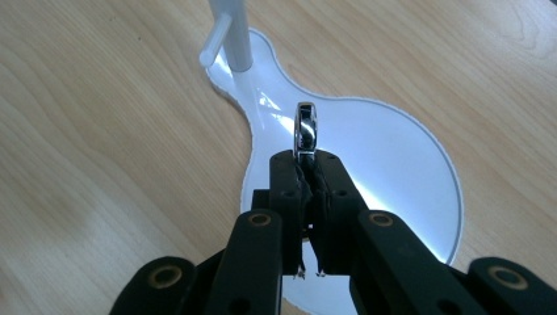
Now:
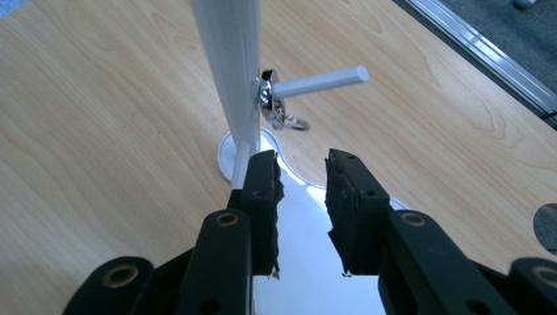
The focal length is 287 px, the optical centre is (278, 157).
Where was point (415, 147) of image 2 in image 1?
[428, 57]
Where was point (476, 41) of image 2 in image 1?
out of view
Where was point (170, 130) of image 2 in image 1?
[151, 36]
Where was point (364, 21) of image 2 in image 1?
out of view
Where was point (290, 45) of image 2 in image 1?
out of view
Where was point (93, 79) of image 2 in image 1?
out of view
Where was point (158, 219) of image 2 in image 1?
[139, 131]
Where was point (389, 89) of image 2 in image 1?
out of view
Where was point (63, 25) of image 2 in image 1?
out of view
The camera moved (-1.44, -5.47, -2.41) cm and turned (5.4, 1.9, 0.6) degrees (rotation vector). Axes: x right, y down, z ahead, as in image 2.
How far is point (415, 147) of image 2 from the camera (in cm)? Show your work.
Same point in image 1: (428, 57)
Lens distortion: small
Without the rotation = (428, 57) rotated by (-5.4, -1.9, -0.6) degrees = (411, 86)
Disparity in y = 86 − 147 = -61 px
Pixels from centre = 86 − 157 = -71 px
Depth = (focal length × move down − pixels from centre × move ahead) / disparity = (287 × (-5.47) − (-71) × (-2.41)) / (-61) = (-1569.89 − 171.11) / (-61) = -1741 / (-61) = 28.5 cm
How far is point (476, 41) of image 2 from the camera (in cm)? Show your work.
Same point in image 1: out of view, so can't triangulate
Depth ≈ 114.3 cm
